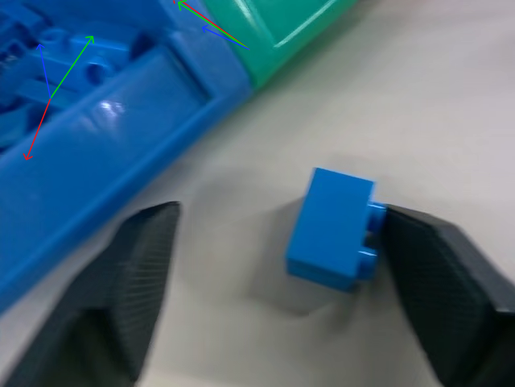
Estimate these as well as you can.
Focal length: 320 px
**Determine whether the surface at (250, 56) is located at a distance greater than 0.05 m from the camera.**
Yes.

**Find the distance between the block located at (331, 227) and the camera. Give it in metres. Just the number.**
0.089

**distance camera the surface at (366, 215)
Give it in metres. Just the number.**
0.088

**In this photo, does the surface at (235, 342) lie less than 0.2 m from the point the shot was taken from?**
Yes.

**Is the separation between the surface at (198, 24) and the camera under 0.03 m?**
No.

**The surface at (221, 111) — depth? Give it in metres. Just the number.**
0.088

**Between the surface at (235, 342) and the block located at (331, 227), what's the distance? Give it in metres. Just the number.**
0.042

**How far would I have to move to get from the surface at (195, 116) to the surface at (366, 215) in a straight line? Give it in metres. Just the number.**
0.054

